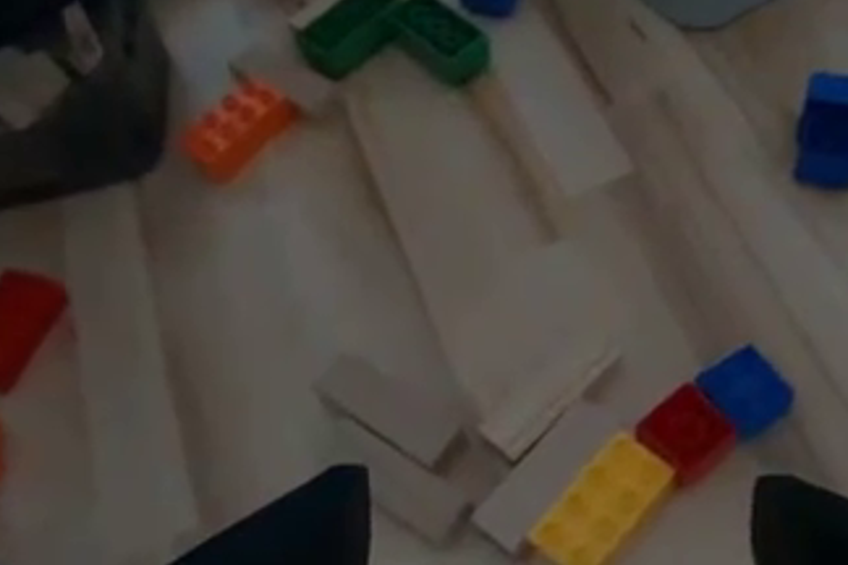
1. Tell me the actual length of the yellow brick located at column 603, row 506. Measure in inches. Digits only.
2.5
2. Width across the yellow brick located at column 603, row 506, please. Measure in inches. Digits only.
1.2
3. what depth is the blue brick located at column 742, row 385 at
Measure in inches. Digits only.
14.9
